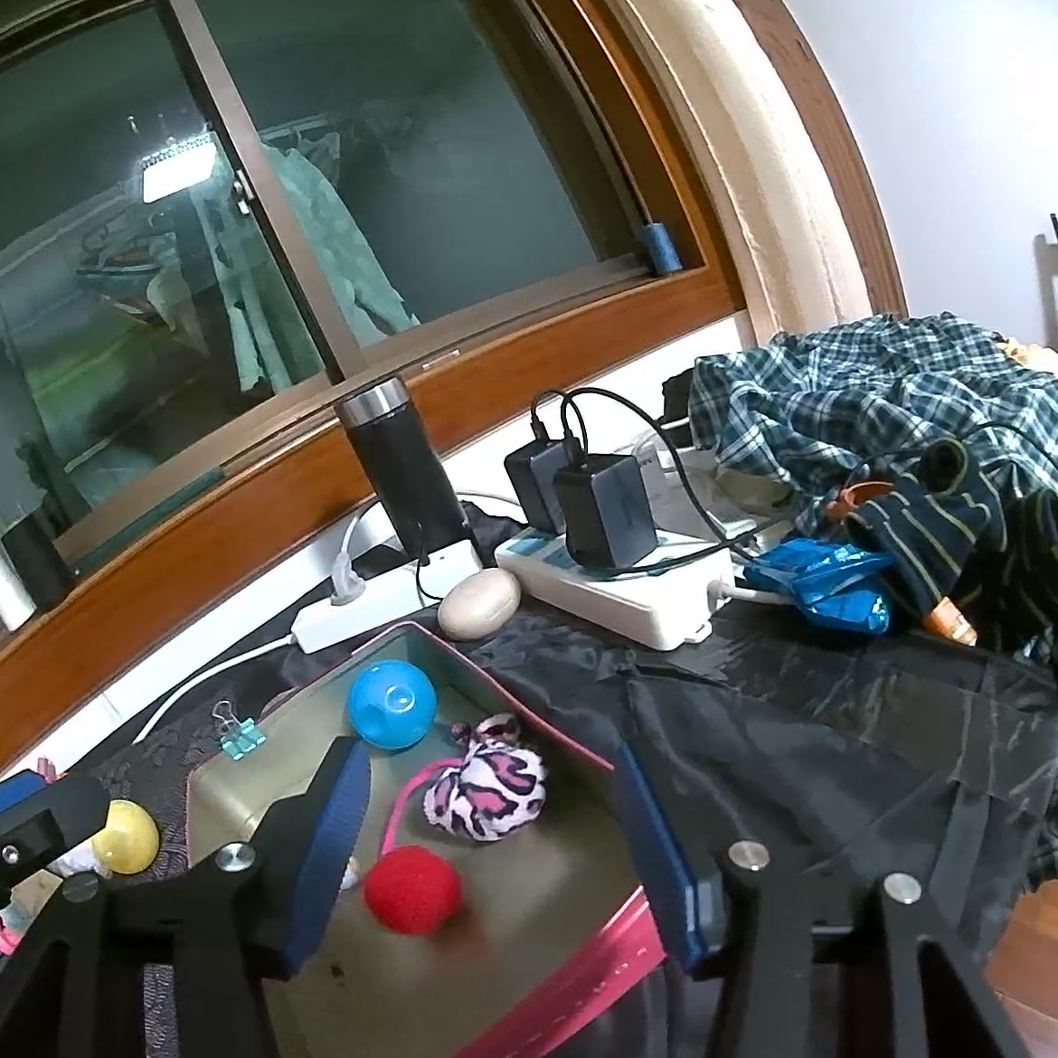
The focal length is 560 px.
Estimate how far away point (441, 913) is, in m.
0.204
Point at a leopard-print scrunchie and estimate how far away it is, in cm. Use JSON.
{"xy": [488, 788], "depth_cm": 22.4}
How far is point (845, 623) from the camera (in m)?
0.243
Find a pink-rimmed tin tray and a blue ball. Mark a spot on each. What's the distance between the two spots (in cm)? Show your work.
Pink-rimmed tin tray: at (628, 930), depth ≈ 13.5 cm
Blue ball: at (391, 699), depth ≈ 30.2 cm
Gap in the image plane ≈ 10.2 cm
Depth gap = 30.2 - 13.5 = 16.7 cm
Straight-line distance = √(gap in the image plane² + depth gap²) = √(10.2² + 16.7²) = 19.6 cm
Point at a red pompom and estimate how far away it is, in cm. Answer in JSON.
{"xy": [412, 891], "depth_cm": 20.1}
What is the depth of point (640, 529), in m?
0.333
